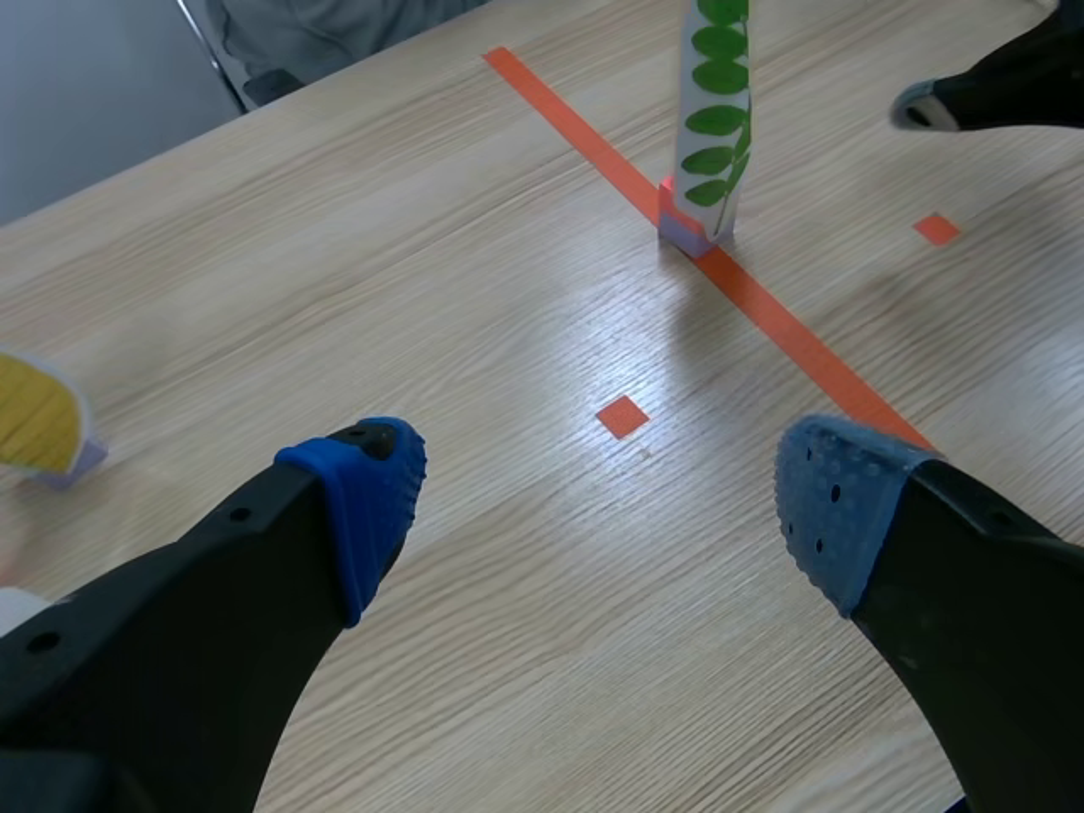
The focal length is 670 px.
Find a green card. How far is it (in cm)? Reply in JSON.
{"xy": [712, 102], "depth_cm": 30.5}
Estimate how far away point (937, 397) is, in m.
0.328
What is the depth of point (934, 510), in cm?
8.9
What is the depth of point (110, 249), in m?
0.454
